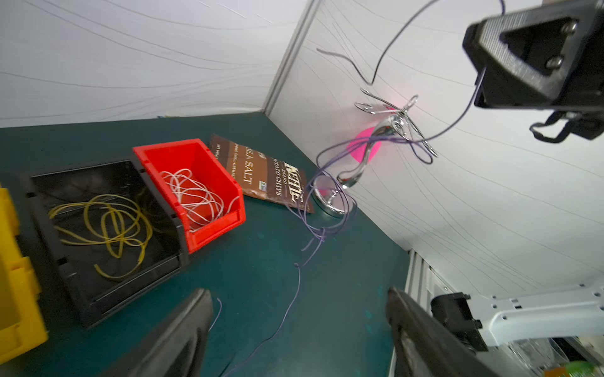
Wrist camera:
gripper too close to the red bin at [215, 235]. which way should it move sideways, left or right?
Right
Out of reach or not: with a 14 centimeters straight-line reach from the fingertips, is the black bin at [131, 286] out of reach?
Yes
